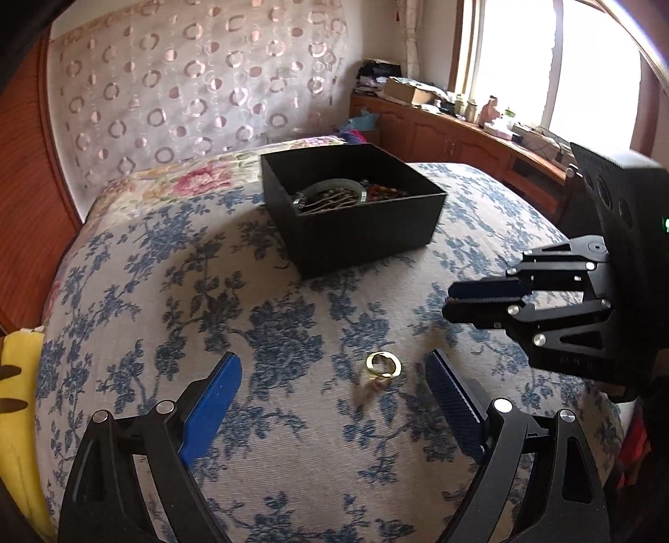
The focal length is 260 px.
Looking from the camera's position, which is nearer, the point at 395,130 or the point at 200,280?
the point at 200,280

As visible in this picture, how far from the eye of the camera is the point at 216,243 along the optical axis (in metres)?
0.215

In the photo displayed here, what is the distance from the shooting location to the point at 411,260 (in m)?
0.213

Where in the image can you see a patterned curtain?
(188,84)

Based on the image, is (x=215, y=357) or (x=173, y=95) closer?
(x=215, y=357)

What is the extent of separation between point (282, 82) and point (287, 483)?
220.5 centimetres

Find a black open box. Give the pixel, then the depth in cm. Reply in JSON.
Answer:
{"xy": [356, 234], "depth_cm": 17.7}

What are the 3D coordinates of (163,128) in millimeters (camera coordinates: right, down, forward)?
(-1247, -1144, 1306)

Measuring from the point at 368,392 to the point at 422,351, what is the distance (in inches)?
1.80

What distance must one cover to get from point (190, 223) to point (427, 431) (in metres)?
0.278

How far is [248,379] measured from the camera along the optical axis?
0.136 m

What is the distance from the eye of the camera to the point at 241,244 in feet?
0.708

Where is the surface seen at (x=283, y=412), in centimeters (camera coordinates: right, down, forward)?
(-2.7, 6.9, 12.6)

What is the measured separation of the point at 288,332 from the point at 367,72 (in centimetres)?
232.6

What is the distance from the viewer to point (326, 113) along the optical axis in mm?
1834

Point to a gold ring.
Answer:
(384, 364)

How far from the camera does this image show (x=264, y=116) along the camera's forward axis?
1658 millimetres

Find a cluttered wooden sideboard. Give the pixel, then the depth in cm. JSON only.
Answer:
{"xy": [460, 134], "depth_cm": 116.3}

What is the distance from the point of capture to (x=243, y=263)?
20.0 cm

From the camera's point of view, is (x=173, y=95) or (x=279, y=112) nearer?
(x=173, y=95)

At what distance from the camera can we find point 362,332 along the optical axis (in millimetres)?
164
